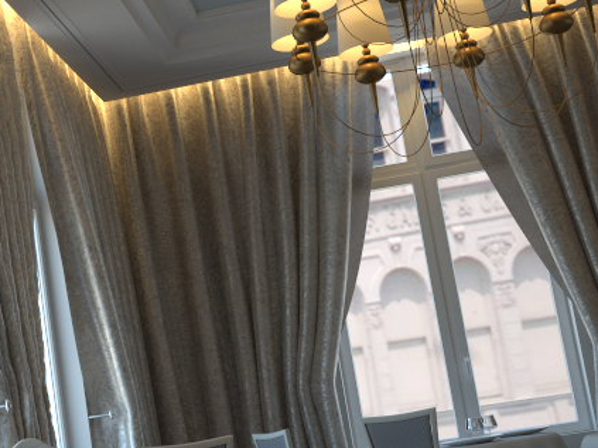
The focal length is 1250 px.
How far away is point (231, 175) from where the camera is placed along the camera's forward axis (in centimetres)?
1062

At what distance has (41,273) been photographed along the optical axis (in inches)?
360

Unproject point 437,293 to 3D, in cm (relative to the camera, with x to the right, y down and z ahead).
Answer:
(112, 57, 1054)

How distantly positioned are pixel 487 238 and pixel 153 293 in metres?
7.71

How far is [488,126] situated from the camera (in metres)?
10.5

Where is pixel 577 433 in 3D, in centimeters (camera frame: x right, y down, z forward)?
(214, 163, 1009)

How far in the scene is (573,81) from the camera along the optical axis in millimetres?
10280

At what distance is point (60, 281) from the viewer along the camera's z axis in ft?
30.3

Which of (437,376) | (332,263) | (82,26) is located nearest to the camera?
(82,26)

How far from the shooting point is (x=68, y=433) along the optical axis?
9.06 metres

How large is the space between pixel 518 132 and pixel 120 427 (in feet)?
12.8

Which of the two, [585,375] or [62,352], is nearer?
[62,352]

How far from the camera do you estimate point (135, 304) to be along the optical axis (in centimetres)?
1006

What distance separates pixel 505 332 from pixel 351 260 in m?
6.94

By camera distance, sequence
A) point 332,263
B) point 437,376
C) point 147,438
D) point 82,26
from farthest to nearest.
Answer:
point 437,376
point 332,263
point 147,438
point 82,26

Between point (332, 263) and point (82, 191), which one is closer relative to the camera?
point (82, 191)

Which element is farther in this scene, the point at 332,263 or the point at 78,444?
the point at 332,263

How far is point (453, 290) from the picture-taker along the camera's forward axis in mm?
10537

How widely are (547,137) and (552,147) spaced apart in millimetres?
88

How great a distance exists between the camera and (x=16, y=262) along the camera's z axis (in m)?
7.15

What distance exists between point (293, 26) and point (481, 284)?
464 inches

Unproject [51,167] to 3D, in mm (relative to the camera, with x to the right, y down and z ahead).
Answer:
(-1769, -406, 8855)

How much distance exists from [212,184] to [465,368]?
2544 millimetres
